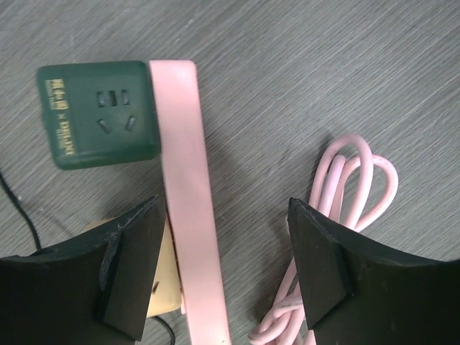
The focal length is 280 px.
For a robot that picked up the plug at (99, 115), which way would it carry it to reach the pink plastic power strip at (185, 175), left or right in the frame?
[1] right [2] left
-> 1
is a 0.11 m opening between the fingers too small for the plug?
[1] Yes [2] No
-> 2
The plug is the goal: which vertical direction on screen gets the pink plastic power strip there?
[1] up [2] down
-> 1
